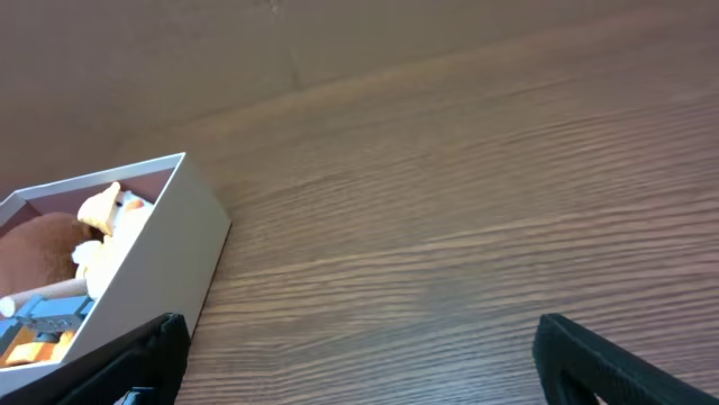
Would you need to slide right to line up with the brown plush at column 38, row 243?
No
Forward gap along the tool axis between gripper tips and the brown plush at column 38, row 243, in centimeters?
It's 18.5 cm.
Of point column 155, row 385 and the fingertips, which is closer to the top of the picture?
The fingertips are nearer the top of the picture than point column 155, row 385.
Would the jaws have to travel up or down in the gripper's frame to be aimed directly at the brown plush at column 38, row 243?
You'd move down.
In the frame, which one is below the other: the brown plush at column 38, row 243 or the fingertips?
The fingertips appear below the brown plush at column 38, row 243 in the frame.
